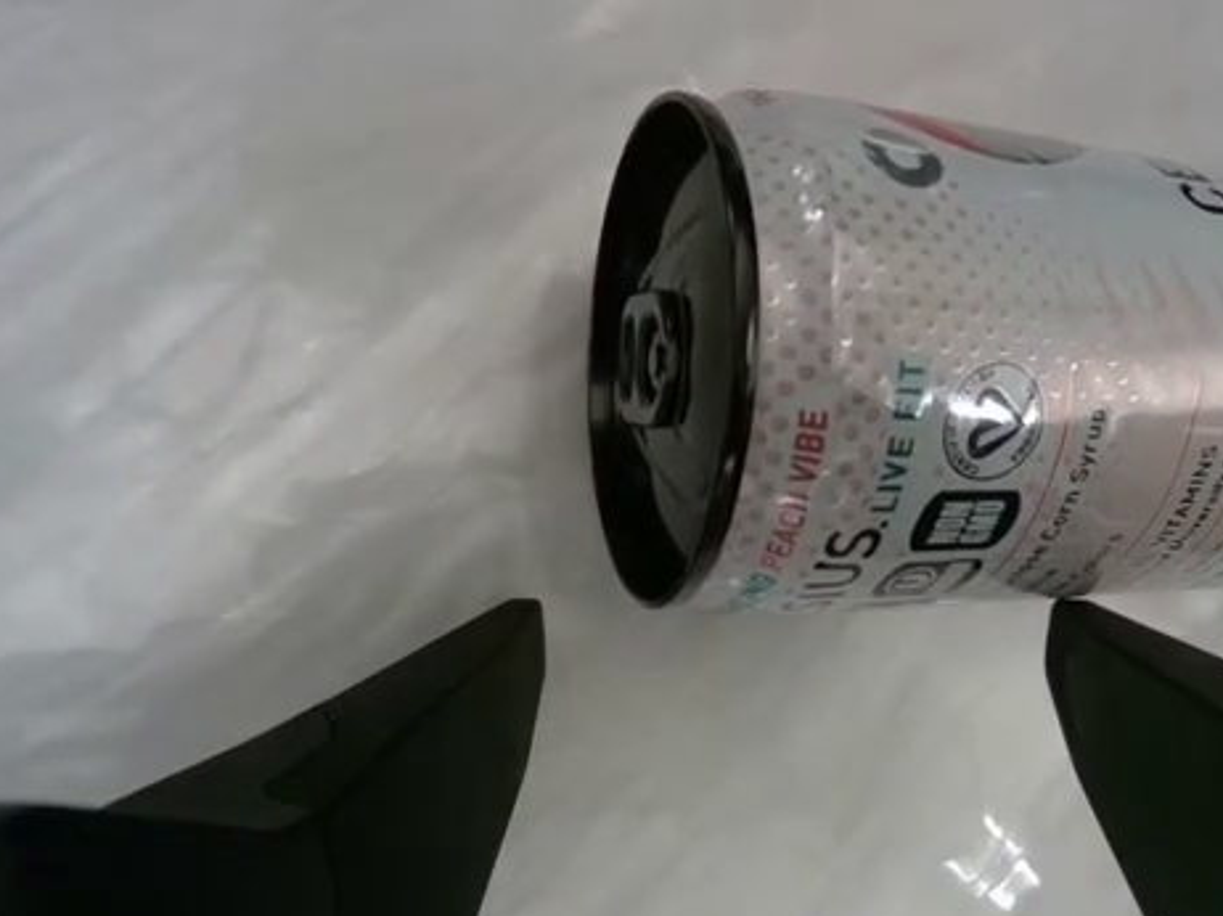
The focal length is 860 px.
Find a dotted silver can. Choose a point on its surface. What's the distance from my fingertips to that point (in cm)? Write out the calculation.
Where the fingertips would meet: at (791, 634), depth: about 11.0 cm
Dotted silver can: at (1052, 398), depth: about 8.5 cm
Forward = object depth - fingertip depth = 8.5 - 11.0 = -2.5 cm
Right of the fingertips: about 2.4 cm
Down from the fingertips: about -2.8 cm
Total distance = sqrt(forward^2 + right^2 + down^2) = sqrt((-2.5)^2 + 2.4^2 + (-2.8)^2) = 4.5 cm
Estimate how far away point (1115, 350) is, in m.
0.09
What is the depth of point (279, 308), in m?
0.11
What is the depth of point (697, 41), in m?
0.14
